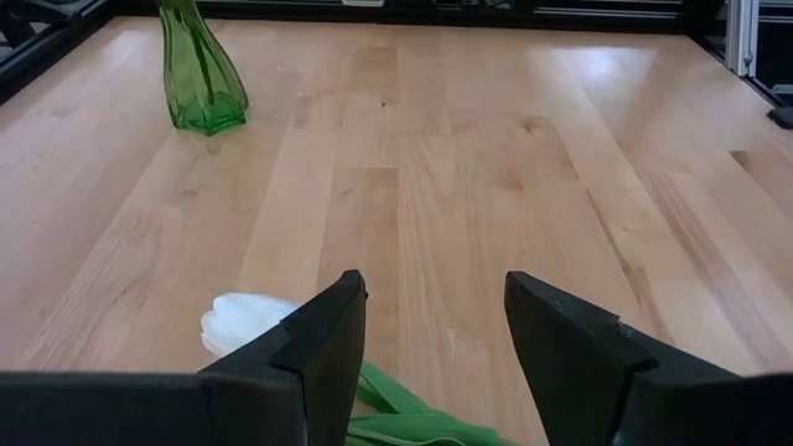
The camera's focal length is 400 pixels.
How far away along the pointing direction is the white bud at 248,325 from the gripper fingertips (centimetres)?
3.8 centimeters
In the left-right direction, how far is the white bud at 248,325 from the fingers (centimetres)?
left by 7.0 centimeters
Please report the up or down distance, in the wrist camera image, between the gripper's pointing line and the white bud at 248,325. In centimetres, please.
down by 3.5 centimeters
